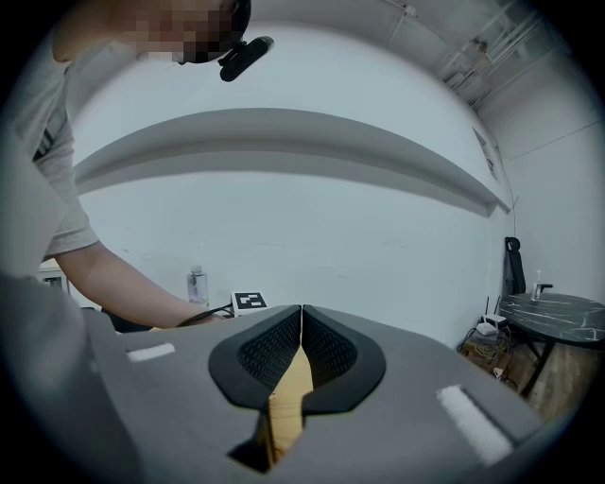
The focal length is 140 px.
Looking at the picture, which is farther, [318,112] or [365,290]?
[365,290]

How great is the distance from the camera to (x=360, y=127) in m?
0.422

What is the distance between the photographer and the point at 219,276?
0.461 metres

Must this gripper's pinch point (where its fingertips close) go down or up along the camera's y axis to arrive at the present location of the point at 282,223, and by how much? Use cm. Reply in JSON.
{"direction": "up", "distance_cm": 10.5}

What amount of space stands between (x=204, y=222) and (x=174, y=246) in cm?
16.2

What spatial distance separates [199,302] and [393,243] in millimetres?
755

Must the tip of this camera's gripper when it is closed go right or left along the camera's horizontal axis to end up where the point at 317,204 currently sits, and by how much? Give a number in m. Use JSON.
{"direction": "right", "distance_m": 0.060}

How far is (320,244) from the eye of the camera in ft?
1.705

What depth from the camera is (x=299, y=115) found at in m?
0.395

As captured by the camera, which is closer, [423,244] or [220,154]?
[220,154]

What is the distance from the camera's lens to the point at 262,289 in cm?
47.8

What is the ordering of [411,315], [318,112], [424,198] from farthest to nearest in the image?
[424,198] → [411,315] → [318,112]

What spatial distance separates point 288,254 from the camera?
1.645 feet

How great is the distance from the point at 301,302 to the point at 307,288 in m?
0.058

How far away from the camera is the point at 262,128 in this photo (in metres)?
0.449

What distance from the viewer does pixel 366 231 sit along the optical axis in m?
0.548

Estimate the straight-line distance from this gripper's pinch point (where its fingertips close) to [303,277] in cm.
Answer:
40.5

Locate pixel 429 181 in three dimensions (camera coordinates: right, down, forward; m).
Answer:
(0.728, -0.323, 0.629)

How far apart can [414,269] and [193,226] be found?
0.970 metres

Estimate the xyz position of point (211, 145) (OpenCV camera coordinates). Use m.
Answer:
(-0.395, -0.400, 0.486)

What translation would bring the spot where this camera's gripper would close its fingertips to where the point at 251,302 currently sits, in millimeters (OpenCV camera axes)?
(-87, 66, 132)

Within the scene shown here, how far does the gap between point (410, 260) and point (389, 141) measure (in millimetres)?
533

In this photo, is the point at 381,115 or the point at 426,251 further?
the point at 426,251

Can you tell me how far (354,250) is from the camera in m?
0.535

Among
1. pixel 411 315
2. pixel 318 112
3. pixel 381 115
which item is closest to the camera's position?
pixel 318 112

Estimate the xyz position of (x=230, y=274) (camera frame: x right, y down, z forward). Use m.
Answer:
(-0.260, 0.131, 0.467)

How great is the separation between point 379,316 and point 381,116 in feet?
2.702
